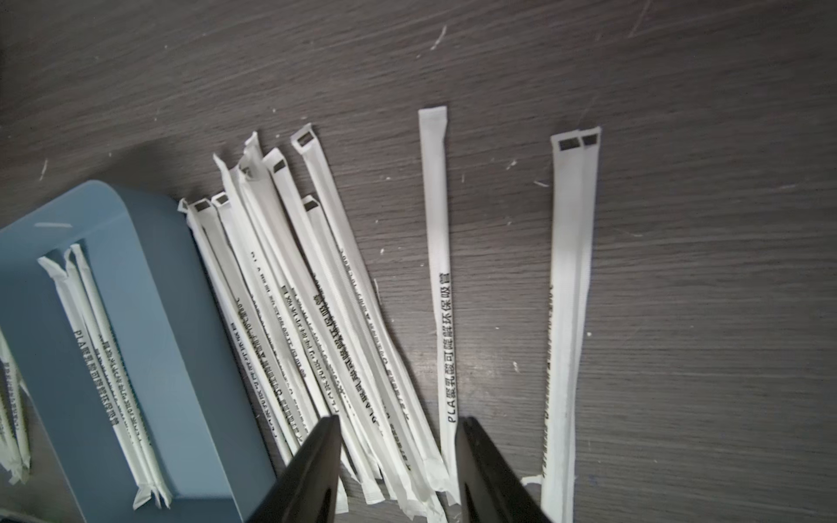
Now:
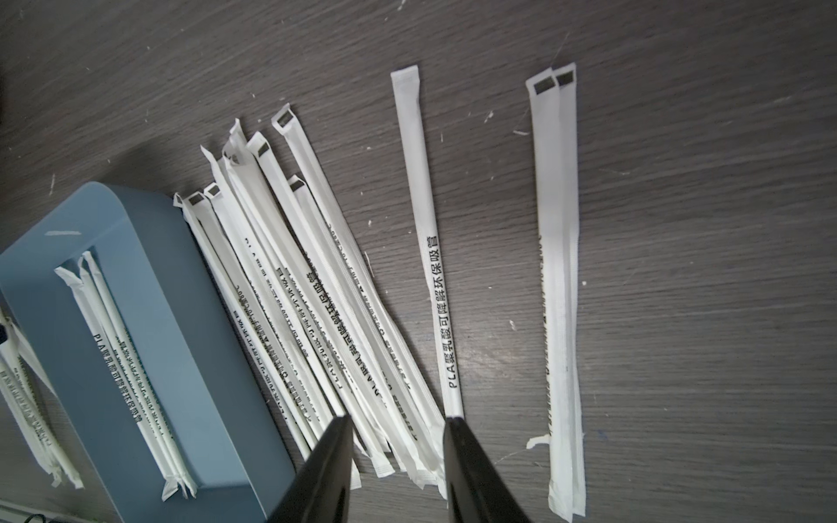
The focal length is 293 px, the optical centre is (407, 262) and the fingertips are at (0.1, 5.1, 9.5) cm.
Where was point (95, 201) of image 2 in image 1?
[94, 198]
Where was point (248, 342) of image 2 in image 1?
[243, 356]
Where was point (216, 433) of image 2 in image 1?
[201, 444]
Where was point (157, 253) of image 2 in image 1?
[157, 260]
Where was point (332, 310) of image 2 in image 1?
[336, 334]
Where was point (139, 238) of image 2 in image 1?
[139, 239]
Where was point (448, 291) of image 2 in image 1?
[455, 327]
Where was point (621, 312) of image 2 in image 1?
[622, 365]
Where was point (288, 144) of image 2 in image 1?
[306, 164]
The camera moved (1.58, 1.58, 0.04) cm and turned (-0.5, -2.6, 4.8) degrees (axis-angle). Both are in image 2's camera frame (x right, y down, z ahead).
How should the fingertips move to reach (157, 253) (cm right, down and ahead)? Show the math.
Match in image 1: (157, 260)
Lens distortion: small
Corrected for the turn = (157, 260) rotated by (0.5, 2.6, -4.8) degrees = (180, 277)
Parallax in y = 277 - 253 = 24 px
Pixels from centre = 277 - 262 = 15 px
Depth = (focal length * move down - pixels from centre * move ahead) / parallax = (293 * 1.58 - 15 * 0.04) / 24 = (462.94 - 0.6) / 24 = 462.34 / 24 = 19.3 cm
Right of the camera = (x - centre x) * depth / focal length = (157 - 407) * 19.3 / 293 = -16.5 cm
Down from the camera = (y - centre y) * depth / focal length = (253 - 262) * 19.3 / 293 = -0.6 cm
From the fingertips = (right, down, depth) - fingertips = (-16.5, -0.6, 19.3) - (0.1, 5.1, 9.5) = (-16.6, -5.7, 9.8) cm
Would closing now pinch that exact spot? no
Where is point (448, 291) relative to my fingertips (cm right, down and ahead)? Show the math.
Match in image 1: (455, 327)
Lens distortion: small, but non-square pixels can throw off triangulation
Depth ≈ 18.0 cm
Right of the camera = (x - centre x) * depth / focal length = (448 - 407) * 18.0 / 293 = 2.5 cm
Down from the camera = (y - centre y) * depth / focal length = (291 - 262) * 18.0 / 293 = 1.8 cm
From the fingertips = (right, down, depth) - fingertips = (2.5, 1.8, 18.0) - (0.1, 5.1, 9.5) = (2.4, -3.3, 8.5) cm
Would closing now pinch that exact spot? no
